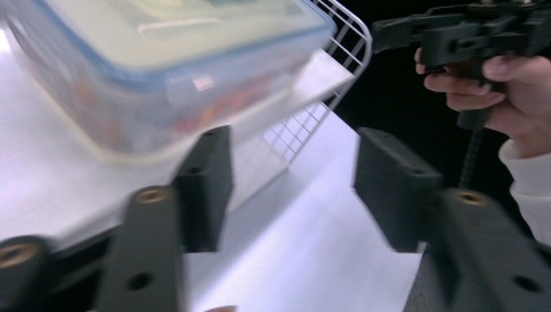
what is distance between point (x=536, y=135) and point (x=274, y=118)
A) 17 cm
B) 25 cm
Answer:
B
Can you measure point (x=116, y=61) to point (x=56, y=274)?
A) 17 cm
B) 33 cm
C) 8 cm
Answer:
C
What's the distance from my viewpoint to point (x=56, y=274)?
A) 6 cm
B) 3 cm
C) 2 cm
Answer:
A
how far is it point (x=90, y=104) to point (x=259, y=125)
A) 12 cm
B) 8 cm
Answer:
A
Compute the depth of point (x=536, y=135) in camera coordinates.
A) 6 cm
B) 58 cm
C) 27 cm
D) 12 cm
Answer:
C
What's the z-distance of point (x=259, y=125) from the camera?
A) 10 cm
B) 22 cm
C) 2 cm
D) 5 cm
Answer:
B
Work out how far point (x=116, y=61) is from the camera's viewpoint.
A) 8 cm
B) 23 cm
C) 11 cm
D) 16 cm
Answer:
C
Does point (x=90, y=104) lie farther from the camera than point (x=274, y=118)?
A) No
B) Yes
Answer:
A
